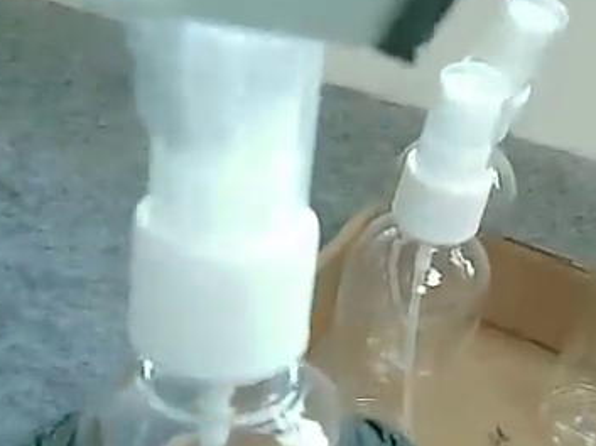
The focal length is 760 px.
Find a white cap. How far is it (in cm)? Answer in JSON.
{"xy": [444, 184], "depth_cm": 18.6}
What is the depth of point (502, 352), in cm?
31.0
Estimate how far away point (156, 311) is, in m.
0.09
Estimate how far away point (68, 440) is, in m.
0.11
